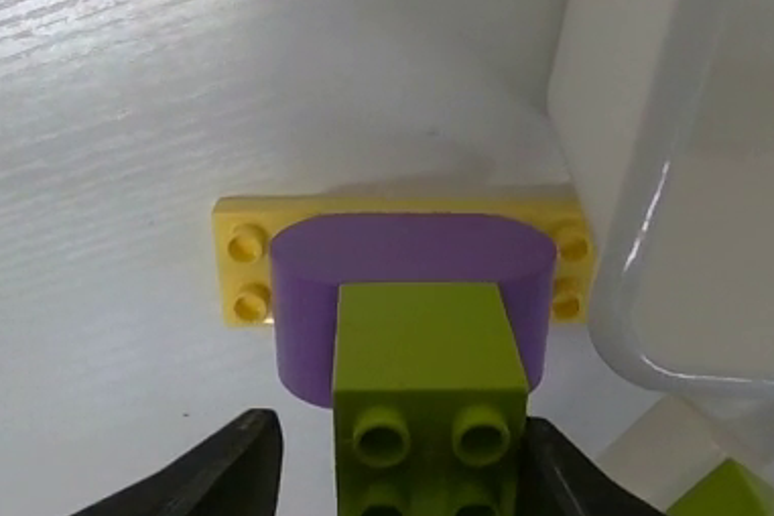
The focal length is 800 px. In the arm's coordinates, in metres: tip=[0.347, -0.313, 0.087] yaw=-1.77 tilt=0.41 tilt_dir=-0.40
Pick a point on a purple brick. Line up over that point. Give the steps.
Purple brick: pixel (330, 252)
Where the gripper would land: (386, 431)
Error right in the picture ~ -0.010 m
Error up in the picture ~ 0.023 m
Picture right, in the arm's axes = (cos(yaw), sin(yaw)) = (cos(-1.77), sin(-1.77)) = (-0.198, -0.980)
Picture up, in the arm's axes = (-sin(yaw), cos(yaw)) = (0.980, -0.198)
Move = error right * picture right + error up * picture up = -0.010 * (-0.198, -0.980) + 0.023 * (0.980, -0.198) = (0.025, 0.005) m
Target = tip + move = (0.347, -0.313) + (0.025, 0.005) = (0.372, -0.308) m
Length of the move = sqrt(0.025**2 + 0.005**2) = 0.025 m
Lined up to begin with (within 0.02 m)? 0.025 >= 0.02, so no
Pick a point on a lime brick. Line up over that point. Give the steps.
Lime brick: pixel (732, 508)
Where the gripper would land: (386, 431)
Error right in the picture ~ 0.095 m
Error up in the picture ~ -0.054 m
Picture right, in the arm's axes = (cos(yaw), sin(yaw)) = (cos(-1.77), sin(-1.77)) = (-0.198, -0.980)
Picture up, in the arm's axes = (-sin(yaw), cos(yaw)) = (0.980, -0.198)
Move = error right * picture right + error up * picture up = 0.095 * (-0.198, -0.980) + (-0.054) * (0.980, -0.198) = (-0.072, -0.082) m
Target = tip + move = (0.347, -0.313) + (-0.072, -0.082) = (0.275, -0.395) m
Length of the move = sqrt((-0.072)**2 + (-0.082)**2) = 0.109 m
Lined up to begin with (within 0.02 m)? 0.109 >= 0.02, so no
